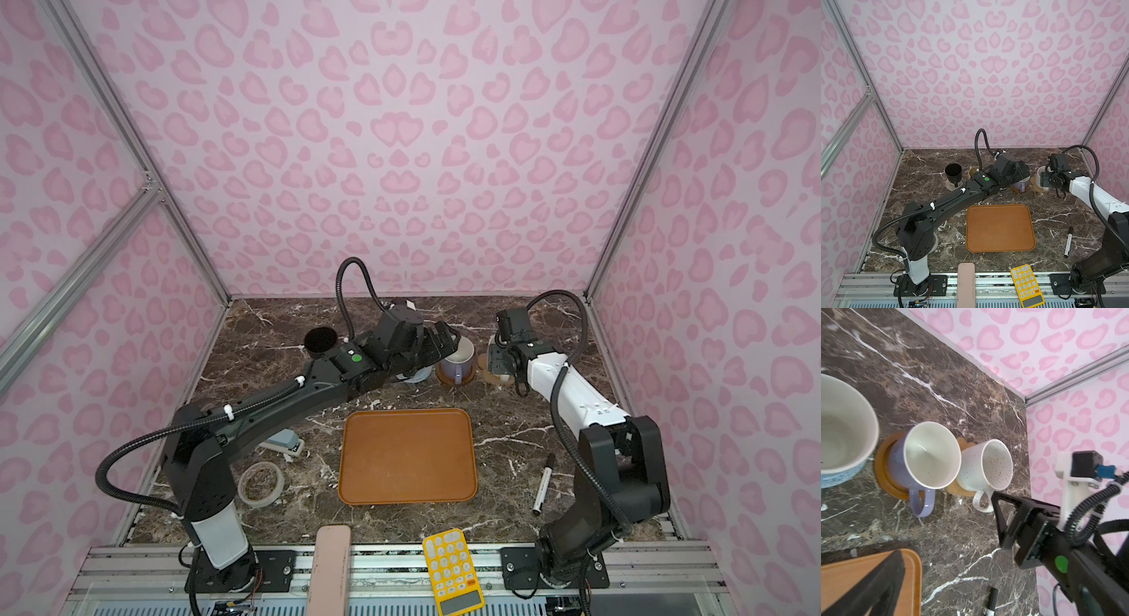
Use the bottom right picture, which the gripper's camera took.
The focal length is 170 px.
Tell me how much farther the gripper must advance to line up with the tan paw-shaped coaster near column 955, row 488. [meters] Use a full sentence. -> Depth-wise, along the approach, the tan paw-shaped coaster near column 955, row 488 lies in front of the fingers by 0.237 meters.
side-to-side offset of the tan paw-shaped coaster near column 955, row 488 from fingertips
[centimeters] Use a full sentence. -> Seen from the wrist camera, the tan paw-shaped coaster near column 955, row 488 is offset from the fingertips by 5.7 centimeters left.
